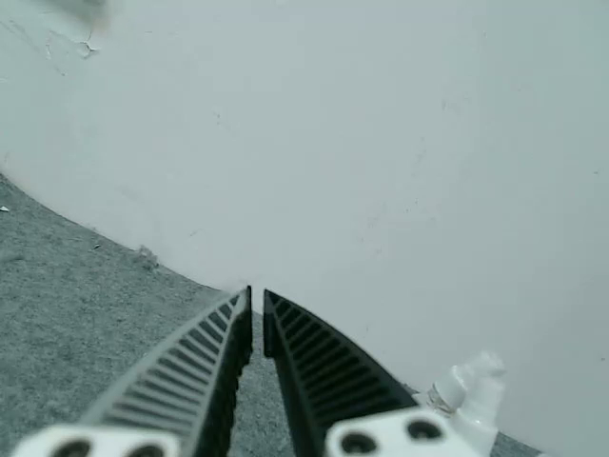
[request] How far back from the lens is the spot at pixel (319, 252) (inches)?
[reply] 16.9 inches
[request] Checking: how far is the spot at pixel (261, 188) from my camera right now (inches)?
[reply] 16.0 inches
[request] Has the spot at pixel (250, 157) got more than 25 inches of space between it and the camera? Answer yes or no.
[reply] No
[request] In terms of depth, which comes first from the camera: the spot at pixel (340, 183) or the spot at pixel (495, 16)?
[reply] The spot at pixel (495, 16)
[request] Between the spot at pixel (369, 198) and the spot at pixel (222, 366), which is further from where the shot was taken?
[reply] The spot at pixel (369, 198)
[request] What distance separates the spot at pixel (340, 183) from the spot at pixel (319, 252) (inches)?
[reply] 2.9 inches
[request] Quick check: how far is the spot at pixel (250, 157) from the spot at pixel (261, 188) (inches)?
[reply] 1.2 inches
